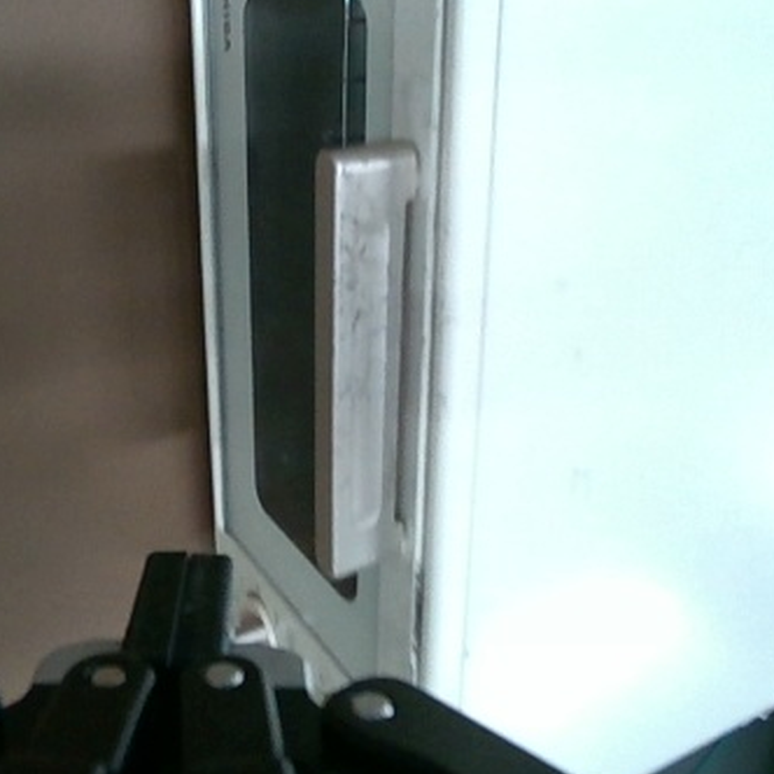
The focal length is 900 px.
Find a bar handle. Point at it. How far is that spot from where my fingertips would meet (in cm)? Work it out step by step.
Where the fingertips would meet: at (201, 590), depth: about 15.5 cm
Bar handle: at (364, 185), depth: about 24.3 cm
Forward = object depth - fingertip depth = 24.3 - 15.5 = 8.8 cm
Right of the fingertips: about 3.9 cm
Down from the fingertips: about -7.9 cm
Distance = sqrt(forward^2 + right^2 + down^2) = sqrt(8.8^2 + 3.9^2 + (-7.9)^2) = 12.5 cm
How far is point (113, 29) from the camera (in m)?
0.39
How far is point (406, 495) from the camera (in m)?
0.28
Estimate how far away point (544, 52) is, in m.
0.24
